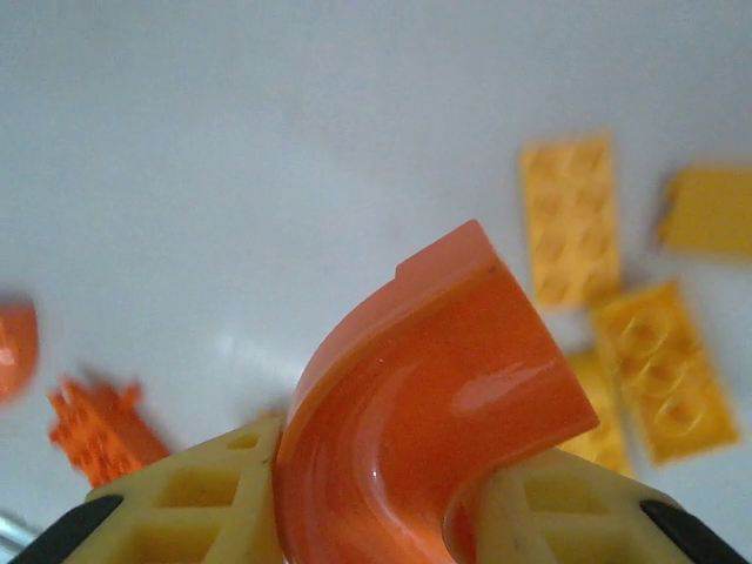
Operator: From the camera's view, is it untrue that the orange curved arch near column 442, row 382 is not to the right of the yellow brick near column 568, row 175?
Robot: No.
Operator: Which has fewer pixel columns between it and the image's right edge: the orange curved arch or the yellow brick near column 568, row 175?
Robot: The yellow brick.
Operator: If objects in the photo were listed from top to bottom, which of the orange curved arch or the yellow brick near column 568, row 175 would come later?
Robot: The orange curved arch.
